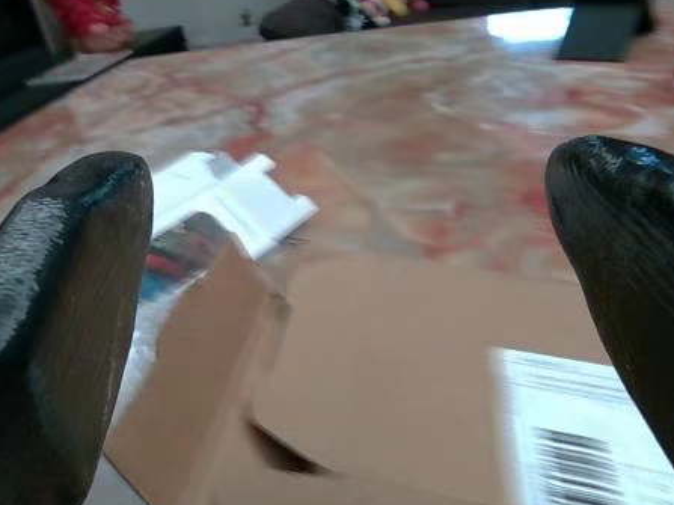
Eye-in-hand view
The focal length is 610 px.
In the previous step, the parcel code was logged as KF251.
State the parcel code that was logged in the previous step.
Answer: KF251
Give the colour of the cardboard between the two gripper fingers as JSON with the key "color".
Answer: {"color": "brown"}
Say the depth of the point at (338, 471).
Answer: 22.3 centimetres
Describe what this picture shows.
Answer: Two dark gripper fingers frame a brown cardboard box with a barcode label, next to a white object and some clear plastic on a glossy, reddish marble-patterned surface.
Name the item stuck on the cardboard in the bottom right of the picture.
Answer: It is a white label with a barcode printed on it.
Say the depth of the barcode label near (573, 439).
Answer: 21.9 centimetres
